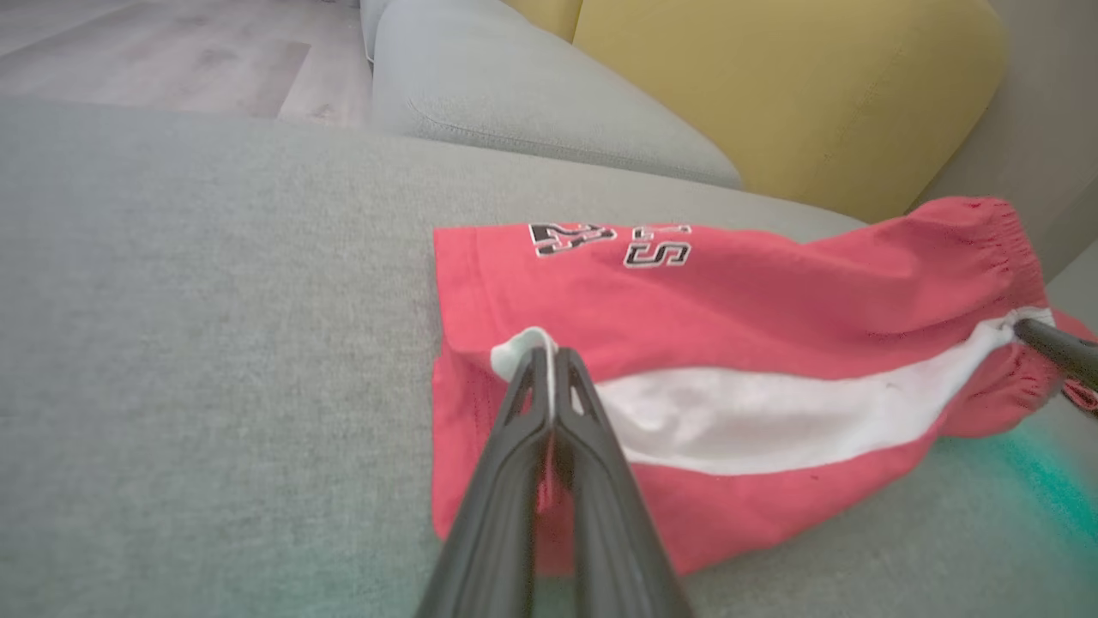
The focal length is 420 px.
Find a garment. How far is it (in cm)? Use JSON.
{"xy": [791, 359], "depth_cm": 16.4}
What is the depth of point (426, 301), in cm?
16.5
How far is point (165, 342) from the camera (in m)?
0.123
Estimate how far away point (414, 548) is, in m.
0.104
